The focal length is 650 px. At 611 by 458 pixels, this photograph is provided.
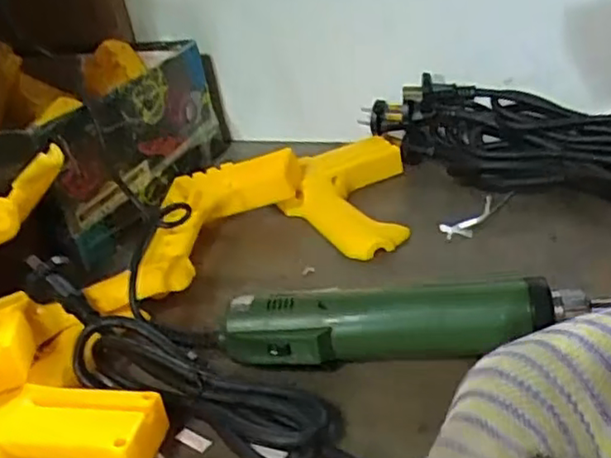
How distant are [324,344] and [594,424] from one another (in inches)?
8.11

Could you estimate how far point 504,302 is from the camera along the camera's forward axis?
36.1 centimetres

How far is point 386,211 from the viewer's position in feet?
1.722

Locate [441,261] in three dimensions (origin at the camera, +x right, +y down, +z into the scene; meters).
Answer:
(0.101, 0.024, 0.483)

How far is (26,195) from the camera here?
430mm

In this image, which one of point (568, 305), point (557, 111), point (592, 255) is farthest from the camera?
point (557, 111)

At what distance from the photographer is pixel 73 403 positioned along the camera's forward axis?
0.341 metres

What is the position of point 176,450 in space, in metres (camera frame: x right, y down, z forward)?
(-0.068, 0.117, 0.343)

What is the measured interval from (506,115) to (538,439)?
1.387ft

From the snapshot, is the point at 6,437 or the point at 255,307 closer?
the point at 6,437

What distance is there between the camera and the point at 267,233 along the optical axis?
52.7 cm

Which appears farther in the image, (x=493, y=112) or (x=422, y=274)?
(x=493, y=112)

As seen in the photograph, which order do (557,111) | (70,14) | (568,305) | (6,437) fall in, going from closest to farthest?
1. (6,437)
2. (568,305)
3. (557,111)
4. (70,14)

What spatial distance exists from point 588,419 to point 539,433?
0.014m

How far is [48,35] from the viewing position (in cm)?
67.9

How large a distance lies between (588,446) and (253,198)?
1.296 feet

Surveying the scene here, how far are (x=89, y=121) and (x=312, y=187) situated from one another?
0.184m

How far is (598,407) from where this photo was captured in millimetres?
164

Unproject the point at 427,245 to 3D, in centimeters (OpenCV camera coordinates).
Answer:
(9.1, 1.2, 48.2)

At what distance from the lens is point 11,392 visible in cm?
35.3

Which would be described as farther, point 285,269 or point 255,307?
point 285,269

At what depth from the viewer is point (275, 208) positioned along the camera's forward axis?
548 mm
